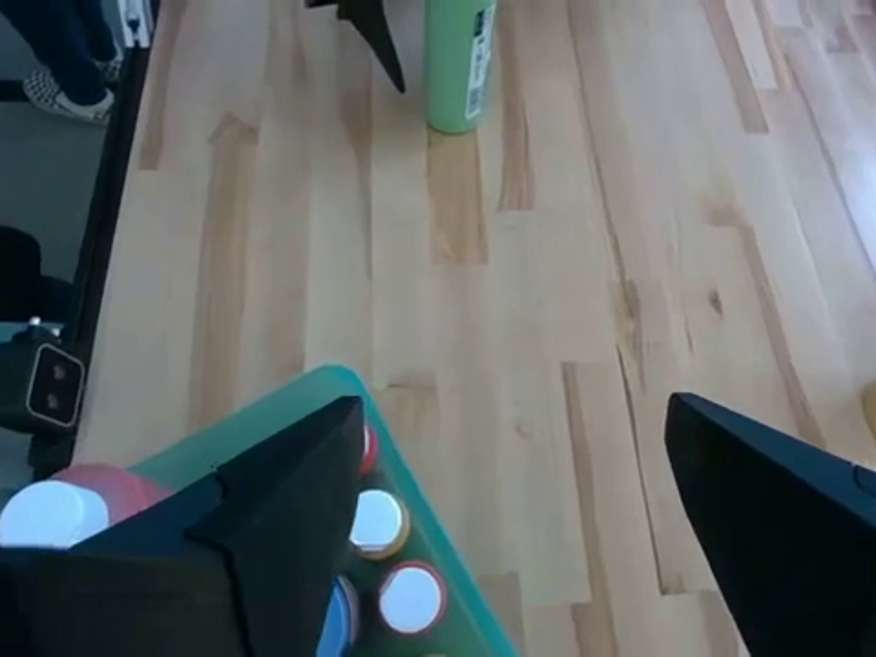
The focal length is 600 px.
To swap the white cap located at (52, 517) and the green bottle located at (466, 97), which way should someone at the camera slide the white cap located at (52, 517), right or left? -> right
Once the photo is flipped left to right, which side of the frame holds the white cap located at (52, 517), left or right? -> right
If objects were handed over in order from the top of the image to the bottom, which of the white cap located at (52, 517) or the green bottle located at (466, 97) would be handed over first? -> the green bottle
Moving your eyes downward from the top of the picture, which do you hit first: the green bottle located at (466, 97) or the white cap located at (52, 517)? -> the green bottle
